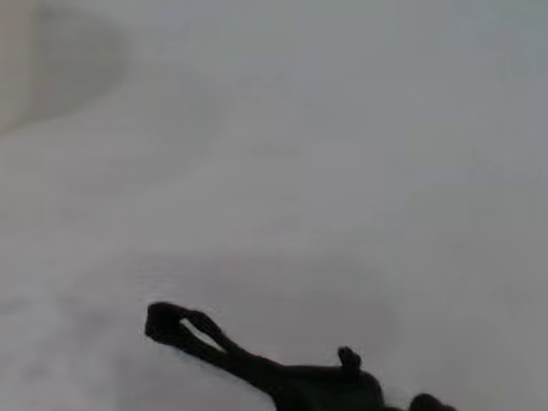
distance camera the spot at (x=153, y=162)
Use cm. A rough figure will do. ~31 cm
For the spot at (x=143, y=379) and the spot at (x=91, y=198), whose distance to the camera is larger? the spot at (x=91, y=198)
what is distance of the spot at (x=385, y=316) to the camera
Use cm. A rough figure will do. ~27 cm
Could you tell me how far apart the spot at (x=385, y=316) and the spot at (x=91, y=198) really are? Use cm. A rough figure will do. ~12 cm
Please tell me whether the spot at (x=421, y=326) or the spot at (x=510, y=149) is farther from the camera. the spot at (x=510, y=149)
